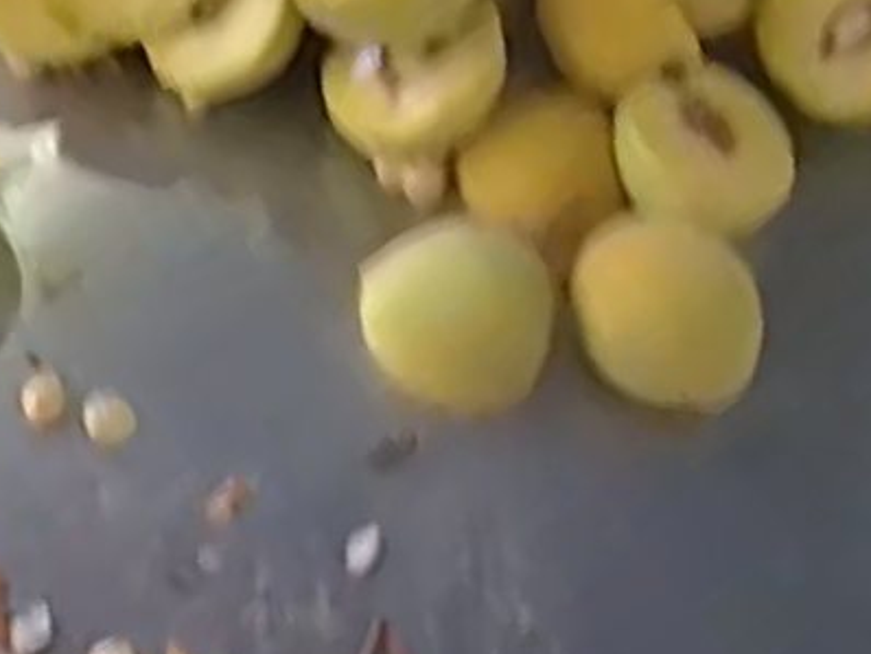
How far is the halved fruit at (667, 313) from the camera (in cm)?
48.3
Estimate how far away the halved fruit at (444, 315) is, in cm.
47.9
